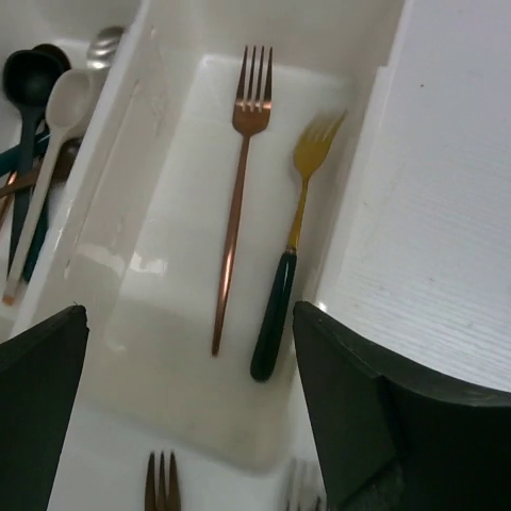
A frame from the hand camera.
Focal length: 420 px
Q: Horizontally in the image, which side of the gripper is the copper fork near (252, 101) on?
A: right
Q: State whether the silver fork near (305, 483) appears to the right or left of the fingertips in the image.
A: right
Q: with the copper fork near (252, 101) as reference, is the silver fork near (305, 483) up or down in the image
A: down
